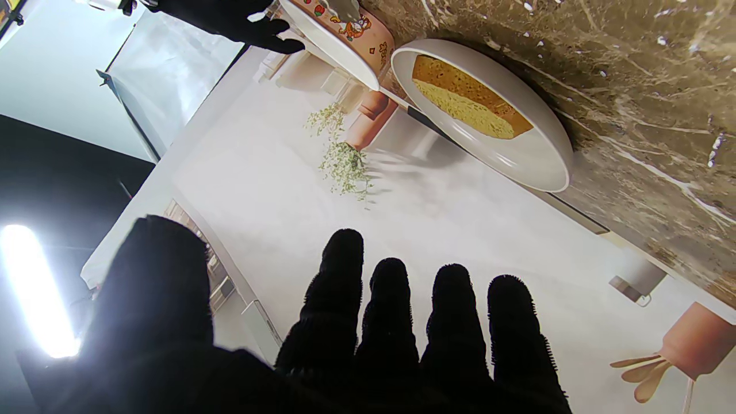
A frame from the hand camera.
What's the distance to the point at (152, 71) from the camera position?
176.7 cm

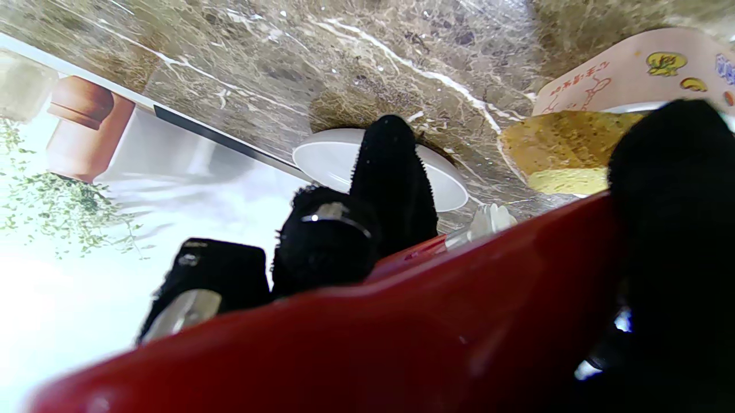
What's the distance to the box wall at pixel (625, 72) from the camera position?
16.5 cm

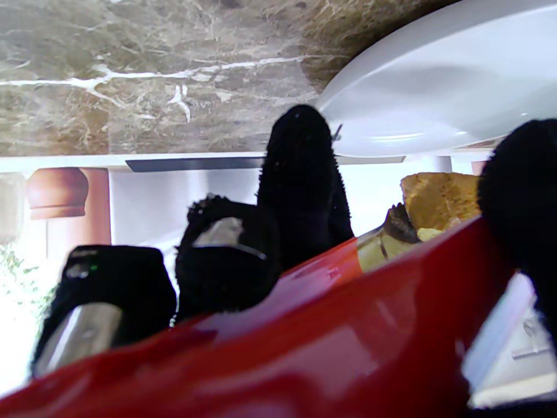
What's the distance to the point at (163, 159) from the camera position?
44.3 cm

